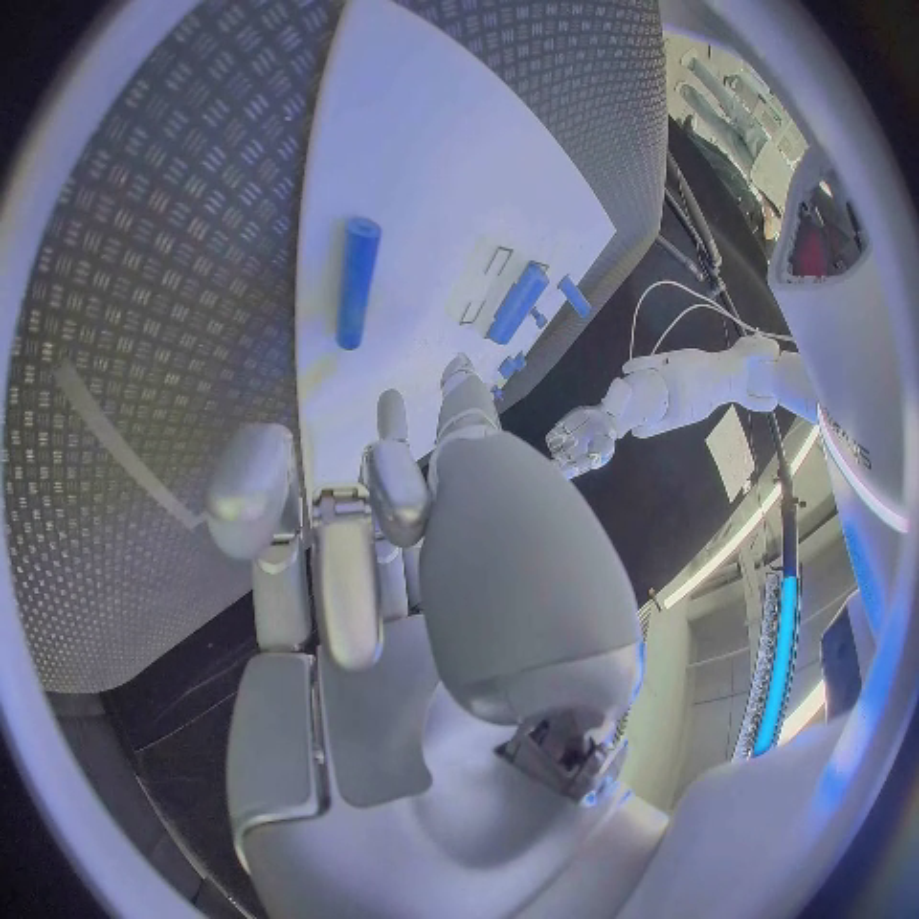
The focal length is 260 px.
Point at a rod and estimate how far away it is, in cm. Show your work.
Position in the image: (360, 282)
Opposite edges: (348, 349), (364, 218)
Size in the image = sqrt((364 - 348)**2 + (349 - 218)**2) = 132 px
Actual size ~ 4.8 cm
Depth = focal length * actual size / size in the image = 260 * 4.8 / 132 = 9.5 cm
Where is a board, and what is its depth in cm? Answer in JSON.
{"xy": [429, 173], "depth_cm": 8.7}
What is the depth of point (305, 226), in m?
0.07
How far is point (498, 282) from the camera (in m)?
0.17
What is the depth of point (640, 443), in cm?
90.2
